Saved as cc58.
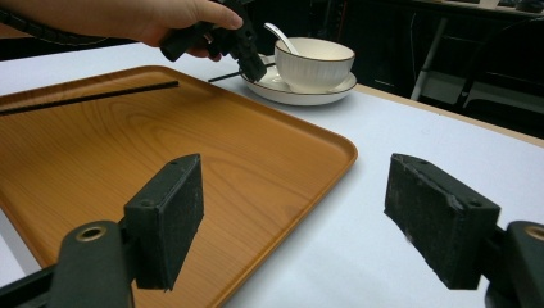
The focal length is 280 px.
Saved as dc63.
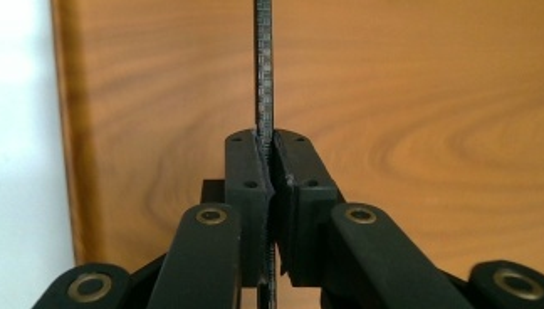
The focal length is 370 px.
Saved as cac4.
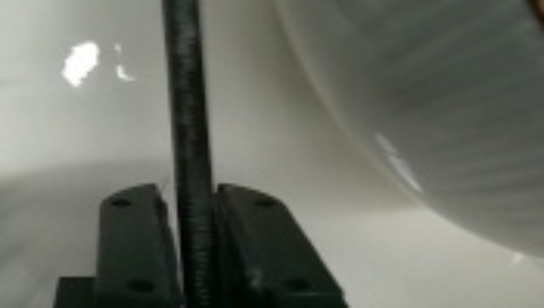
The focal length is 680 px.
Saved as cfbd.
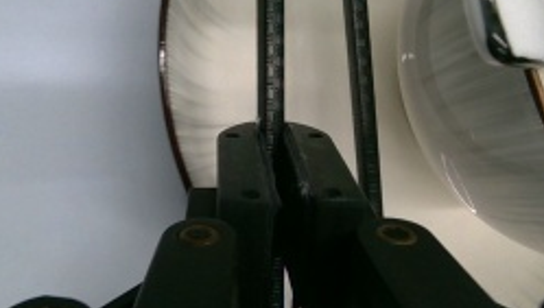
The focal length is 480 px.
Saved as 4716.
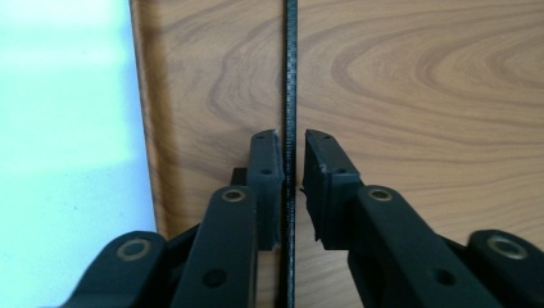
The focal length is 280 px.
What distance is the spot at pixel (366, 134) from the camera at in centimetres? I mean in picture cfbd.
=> 10.5 centimetres
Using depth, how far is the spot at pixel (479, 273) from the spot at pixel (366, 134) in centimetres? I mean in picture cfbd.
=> 8.8 centimetres
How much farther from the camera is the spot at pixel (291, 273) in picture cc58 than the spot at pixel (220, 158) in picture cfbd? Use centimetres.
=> 9.0 centimetres
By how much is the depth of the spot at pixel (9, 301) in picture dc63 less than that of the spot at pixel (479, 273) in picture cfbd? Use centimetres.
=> 5.4 centimetres
